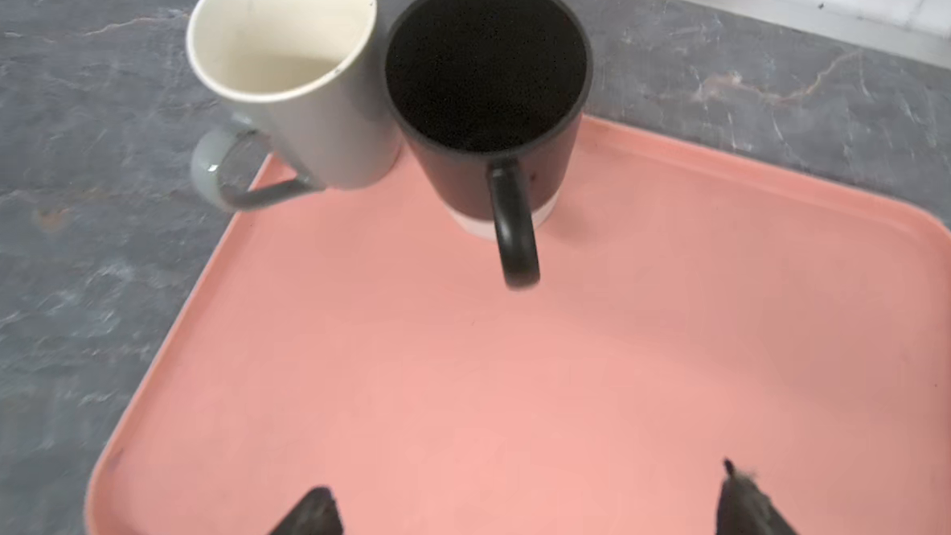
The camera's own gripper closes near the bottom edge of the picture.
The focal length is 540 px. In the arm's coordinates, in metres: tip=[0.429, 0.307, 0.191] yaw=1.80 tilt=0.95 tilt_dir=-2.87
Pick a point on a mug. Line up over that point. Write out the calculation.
Mug: pixel (283, 19)
Going straight down, the gripper lands at: (541, 515)
Offset right in the image ~ -0.119 m
Offset up in the image ~ 0.198 m
Image right, in the arm's axes = (cos(yaw), sin(yaw)) = (cos(1.80), sin(1.80)) = (-0.227, 0.974)
Image up, in the arm's axes = (-sin(yaw), cos(yaw)) = (-0.974, -0.227)
Move = offset right * image right + offset up * image up = -0.119 * (-0.227, 0.974) + 0.198 * (-0.974, -0.227) = (-0.166, -0.161) m
Goal = tip + move = (0.429, 0.307) + (-0.166, -0.161) = (0.263, 0.146) m
Distance to move = sqrt((-0.166)**2 + (-0.161)**2) = 0.231 m
Lined up to begin with (within 0.02 m)? 0.231 >= 0.02, so no
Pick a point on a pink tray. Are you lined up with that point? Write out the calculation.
Pink tray: pixel (743, 318)
Going straight down, the gripper lands at: (541, 515)
Offset right in the image ~ 0.106 m
Offset up in the image ~ 0.084 m
Image right, in the arm's axes = (cos(yaw), sin(yaw)) = (cos(1.80), sin(1.80)) = (-0.227, 0.974)
Image up, in the arm's axes = (-sin(yaw), cos(yaw)) = (-0.974, -0.227)
Move = offset right * image right + offset up * image up = 0.106 * (-0.227, 0.974) + 0.084 * (-0.974, -0.227) = (-0.106, 0.084) m
Goal = tip + move = (0.429, 0.307) + (-0.106, 0.084) = (0.323, 0.391) m
Distance to move = sqrt((-0.106)**2 + 0.084**2) = 0.135 m
Lined up (within 0.02 m)? 0.135 >= 0.02, so no
